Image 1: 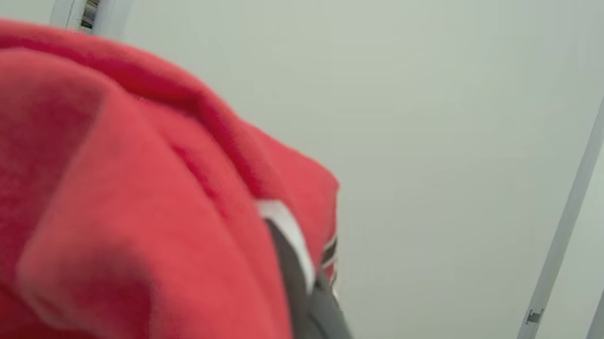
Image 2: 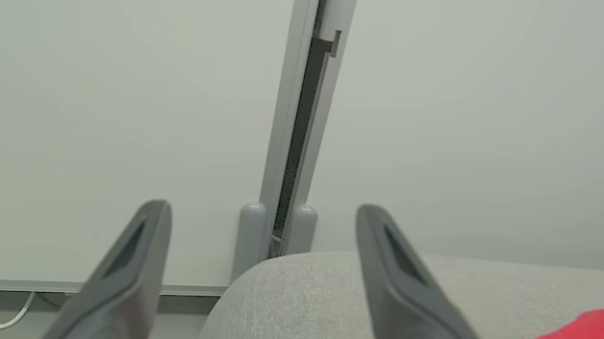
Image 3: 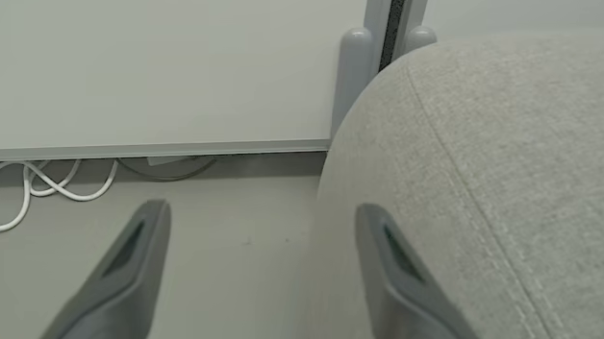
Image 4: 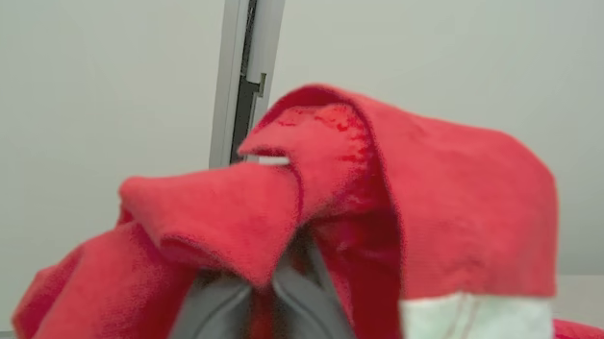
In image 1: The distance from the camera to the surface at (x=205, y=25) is sixty-one centimetres.
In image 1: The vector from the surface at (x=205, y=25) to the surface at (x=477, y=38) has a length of fifty centimetres.
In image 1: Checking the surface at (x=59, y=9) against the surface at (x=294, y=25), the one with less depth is the surface at (x=59, y=9).
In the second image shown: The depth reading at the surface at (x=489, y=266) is forty-five centimetres.
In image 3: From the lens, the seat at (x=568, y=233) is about sixteen centimetres away.
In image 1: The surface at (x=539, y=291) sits one hundred nine centimetres from the camera.
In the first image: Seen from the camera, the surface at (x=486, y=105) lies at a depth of ninety centimetres.
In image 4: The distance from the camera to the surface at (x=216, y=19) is sixty-one centimetres.
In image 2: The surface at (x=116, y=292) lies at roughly seven centimetres from the camera.
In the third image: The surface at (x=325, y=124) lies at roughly sixty-seven centimetres from the camera.
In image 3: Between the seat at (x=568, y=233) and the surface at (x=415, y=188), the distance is seven centimetres.
